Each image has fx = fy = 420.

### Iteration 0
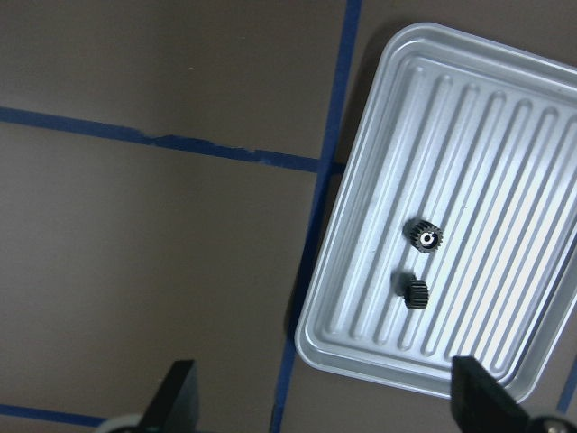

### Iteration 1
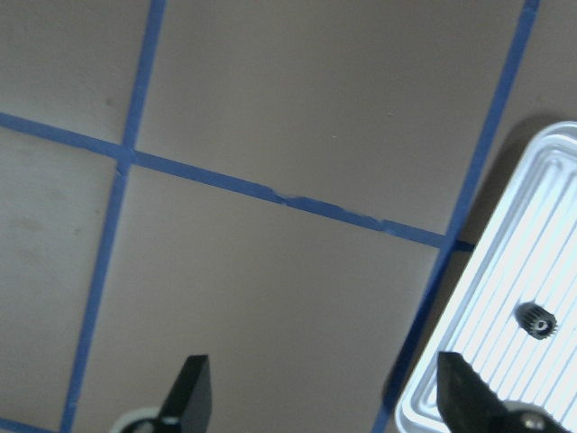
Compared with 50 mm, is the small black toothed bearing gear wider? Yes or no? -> No.
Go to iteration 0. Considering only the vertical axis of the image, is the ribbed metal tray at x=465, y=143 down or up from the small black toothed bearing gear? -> Up.
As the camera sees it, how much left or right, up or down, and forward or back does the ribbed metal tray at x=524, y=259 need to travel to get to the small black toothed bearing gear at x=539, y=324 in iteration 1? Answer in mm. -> Right by 14 mm, then down by 48 mm, then forward by 5 mm.
